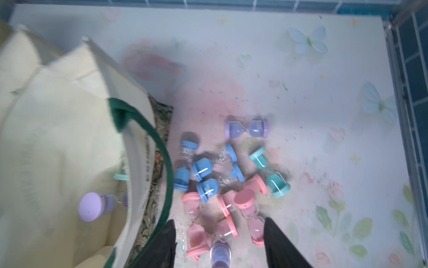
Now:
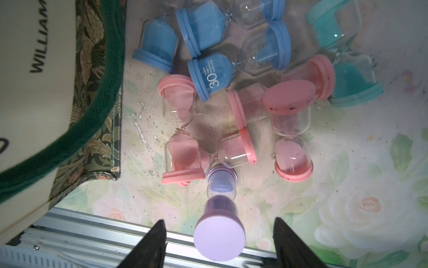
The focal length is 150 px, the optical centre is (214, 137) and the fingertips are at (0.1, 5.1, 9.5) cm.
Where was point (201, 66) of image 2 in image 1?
[202, 186]
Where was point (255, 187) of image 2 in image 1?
[243, 256]
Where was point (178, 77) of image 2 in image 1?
[192, 193]
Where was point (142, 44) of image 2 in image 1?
[173, 179]
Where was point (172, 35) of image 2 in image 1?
[188, 172]
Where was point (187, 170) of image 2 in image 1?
[199, 246]
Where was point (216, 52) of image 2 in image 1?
[210, 178]
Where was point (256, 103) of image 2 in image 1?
[232, 201]
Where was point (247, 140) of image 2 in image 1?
[230, 223]
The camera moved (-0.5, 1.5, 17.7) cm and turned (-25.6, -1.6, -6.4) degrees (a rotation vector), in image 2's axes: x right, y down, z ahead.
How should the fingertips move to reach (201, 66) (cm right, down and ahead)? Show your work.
In image 1: (202, 186)
Lens distortion: small, but non-square pixels can throw off triangulation
Depth by eye: about 15.4 cm
Right of the camera: about -1.4 cm
Down from the camera: about -6.8 cm
Offset = (right, down, depth) - fingertips = (-1.4, -6.8, 15.4) - (0.1, 5.1, 9.5) = (-1.5, -11.9, 5.9) cm
Between the fingers? no
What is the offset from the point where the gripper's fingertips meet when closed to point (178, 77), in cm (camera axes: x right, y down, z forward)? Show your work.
In image 1: (192, 193)
Lens distortion: small, but non-square pixels can throw off triangulation
Depth by eye: about 15.6 cm
Right of the camera: about -3.7 cm
Down from the camera: about -5.7 cm
Offset = (right, down, depth) - fingertips = (-3.7, -5.7, 15.6) - (0.1, 5.1, 9.5) = (-3.8, -10.8, 6.1) cm
Between the fingers? no
